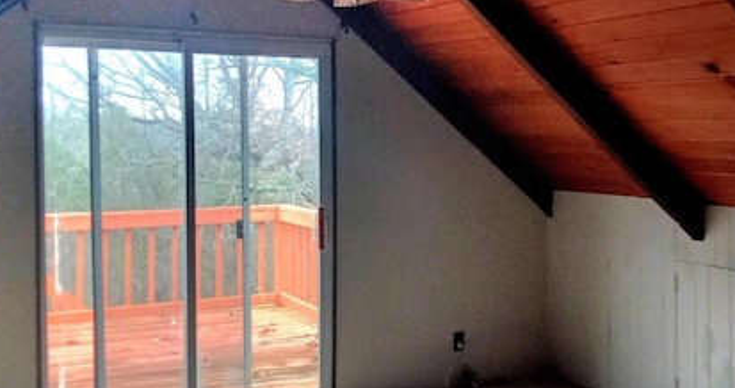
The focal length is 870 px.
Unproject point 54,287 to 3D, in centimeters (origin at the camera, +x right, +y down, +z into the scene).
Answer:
(-156, 47, 438)

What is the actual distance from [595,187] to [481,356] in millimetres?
1245

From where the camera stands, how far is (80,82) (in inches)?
170

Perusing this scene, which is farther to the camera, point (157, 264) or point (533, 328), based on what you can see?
point (533, 328)

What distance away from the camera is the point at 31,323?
423 centimetres

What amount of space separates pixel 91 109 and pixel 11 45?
1.54 feet

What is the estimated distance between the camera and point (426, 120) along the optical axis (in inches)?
199

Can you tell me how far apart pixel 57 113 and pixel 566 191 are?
2931 millimetres

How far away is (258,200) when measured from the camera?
4743mm

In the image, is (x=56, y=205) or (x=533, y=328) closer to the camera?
(x=56, y=205)

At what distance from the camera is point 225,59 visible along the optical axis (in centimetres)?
459

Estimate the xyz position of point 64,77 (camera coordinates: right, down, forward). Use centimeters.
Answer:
(-149, -58, 429)

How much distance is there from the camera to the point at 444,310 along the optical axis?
17.0 ft

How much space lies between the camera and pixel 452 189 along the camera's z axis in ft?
16.9

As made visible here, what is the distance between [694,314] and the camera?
4406 mm

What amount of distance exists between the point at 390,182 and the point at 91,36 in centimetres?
180

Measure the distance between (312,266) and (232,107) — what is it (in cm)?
99

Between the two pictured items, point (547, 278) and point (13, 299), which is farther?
point (547, 278)

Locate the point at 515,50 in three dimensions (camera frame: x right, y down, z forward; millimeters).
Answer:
(644, -625, 3750)

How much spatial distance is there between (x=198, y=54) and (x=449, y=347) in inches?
88.8

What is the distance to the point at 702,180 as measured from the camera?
4130mm
